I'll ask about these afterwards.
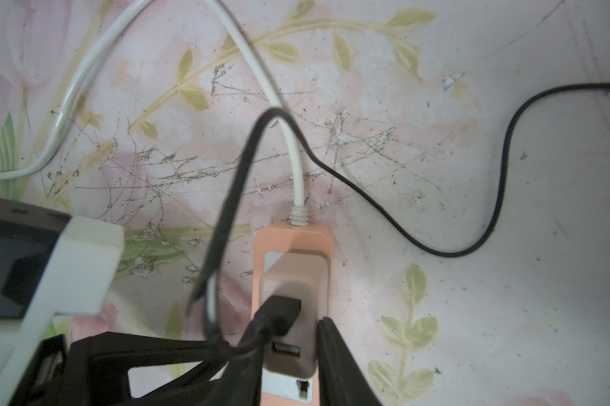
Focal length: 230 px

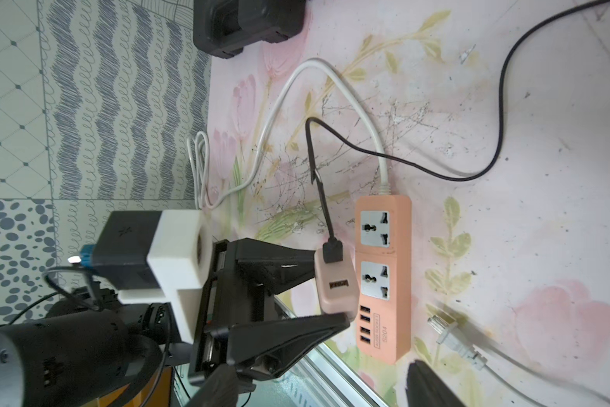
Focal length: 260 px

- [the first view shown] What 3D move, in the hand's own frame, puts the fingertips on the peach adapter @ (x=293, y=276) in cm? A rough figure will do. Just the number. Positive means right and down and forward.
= 0, -2, 1
